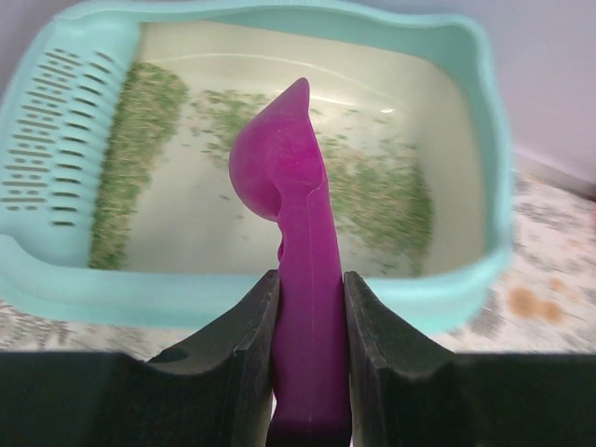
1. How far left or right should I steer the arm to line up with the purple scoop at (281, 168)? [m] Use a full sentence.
With respect to the gripper tips, the lateral displacement of the purple scoop at (281, 168) is 0.014 meters to the left.
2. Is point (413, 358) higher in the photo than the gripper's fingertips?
No.
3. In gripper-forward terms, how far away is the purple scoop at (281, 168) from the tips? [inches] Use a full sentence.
The gripper's remaining advance to be level with the purple scoop at (281, 168) is 1.9 inches.
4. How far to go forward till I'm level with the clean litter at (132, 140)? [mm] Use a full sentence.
For the fingertips to be even with the clean litter at (132, 140), the arm must advance 268 millimeters.
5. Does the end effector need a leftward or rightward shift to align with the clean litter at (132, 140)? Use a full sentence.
Relative to my fingers, the clean litter at (132, 140) is on my left.
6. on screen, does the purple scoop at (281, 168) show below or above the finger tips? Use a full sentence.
In the photo, the purple scoop at (281, 168) is above the finger tips.
